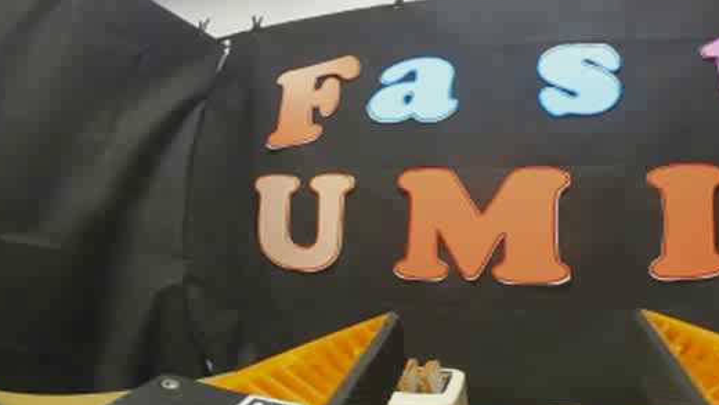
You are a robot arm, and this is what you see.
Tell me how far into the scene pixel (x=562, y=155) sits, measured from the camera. ~32.5 inches.
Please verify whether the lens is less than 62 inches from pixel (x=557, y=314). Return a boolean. True
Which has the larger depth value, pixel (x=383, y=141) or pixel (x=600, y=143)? Pixel (x=383, y=141).
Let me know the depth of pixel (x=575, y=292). ~30.8 inches.
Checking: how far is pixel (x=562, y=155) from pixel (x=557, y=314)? ~14.4 inches.
